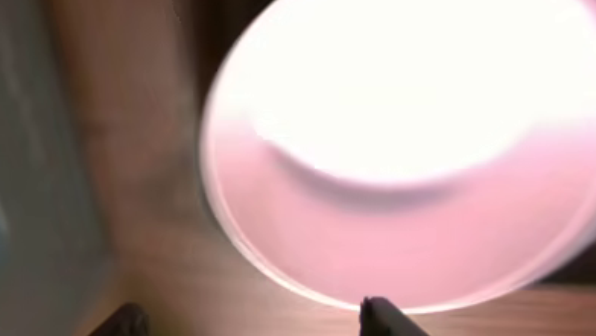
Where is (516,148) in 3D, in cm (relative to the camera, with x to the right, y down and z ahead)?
(7.3, -0.7, 17.4)

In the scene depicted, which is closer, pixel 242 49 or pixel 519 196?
pixel 242 49

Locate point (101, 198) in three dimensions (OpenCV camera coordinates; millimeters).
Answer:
(-90, 14, 218)

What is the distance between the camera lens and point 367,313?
0.298ft

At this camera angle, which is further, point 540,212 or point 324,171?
point 324,171

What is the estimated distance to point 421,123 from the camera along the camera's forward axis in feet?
0.617

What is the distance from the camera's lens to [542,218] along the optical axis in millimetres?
168

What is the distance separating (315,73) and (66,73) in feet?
0.329

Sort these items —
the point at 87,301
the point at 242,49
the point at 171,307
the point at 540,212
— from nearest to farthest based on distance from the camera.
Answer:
the point at 242,49
the point at 540,212
the point at 87,301
the point at 171,307

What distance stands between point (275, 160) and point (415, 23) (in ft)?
0.236

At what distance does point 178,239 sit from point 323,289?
81 mm

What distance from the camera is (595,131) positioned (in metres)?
0.150

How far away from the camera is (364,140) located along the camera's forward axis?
19.3 centimetres

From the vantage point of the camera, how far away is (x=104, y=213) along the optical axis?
22.3 centimetres

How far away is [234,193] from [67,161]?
3.11 inches

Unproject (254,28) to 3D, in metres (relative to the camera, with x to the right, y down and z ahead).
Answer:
(-0.012, -0.038, 0.133)

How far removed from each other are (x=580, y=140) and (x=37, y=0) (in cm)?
19.0

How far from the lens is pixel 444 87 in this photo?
17.7 cm

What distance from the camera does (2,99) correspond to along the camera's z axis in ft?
0.507

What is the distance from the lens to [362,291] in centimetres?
18.3

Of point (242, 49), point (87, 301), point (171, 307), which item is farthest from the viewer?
point (171, 307)

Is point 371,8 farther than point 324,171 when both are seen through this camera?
No

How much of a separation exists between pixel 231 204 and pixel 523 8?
0.338 feet
